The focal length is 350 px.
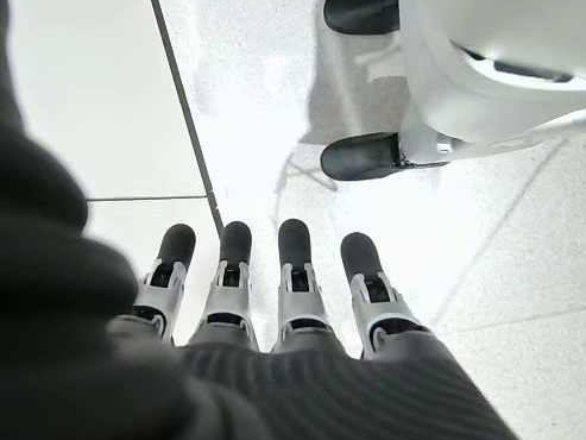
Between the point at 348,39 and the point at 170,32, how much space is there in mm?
282

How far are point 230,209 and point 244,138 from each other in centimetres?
11.6

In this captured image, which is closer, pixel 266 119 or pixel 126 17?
pixel 126 17

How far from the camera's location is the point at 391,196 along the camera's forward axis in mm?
546

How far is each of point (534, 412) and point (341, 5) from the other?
0.618 meters

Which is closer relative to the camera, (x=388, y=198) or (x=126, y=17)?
(x=126, y=17)

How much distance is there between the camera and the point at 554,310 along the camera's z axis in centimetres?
52.0

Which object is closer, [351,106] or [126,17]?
[126,17]

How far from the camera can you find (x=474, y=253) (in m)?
0.533

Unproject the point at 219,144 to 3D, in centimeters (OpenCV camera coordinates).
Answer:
(-12.1, -12.4, 57.0)

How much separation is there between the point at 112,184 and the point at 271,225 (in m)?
0.285

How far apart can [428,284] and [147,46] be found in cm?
50.3

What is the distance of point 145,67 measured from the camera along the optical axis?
1.409 ft

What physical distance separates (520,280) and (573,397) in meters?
0.171

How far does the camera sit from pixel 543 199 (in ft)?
1.714

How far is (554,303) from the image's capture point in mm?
520

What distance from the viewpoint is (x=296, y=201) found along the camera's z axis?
56.0 centimetres

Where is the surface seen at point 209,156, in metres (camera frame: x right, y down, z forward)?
(-0.138, -0.106, 0.572)

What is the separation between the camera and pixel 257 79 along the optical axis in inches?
22.13

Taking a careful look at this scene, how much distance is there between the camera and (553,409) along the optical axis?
519 millimetres

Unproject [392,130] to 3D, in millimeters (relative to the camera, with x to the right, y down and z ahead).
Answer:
(139, -129, 546)
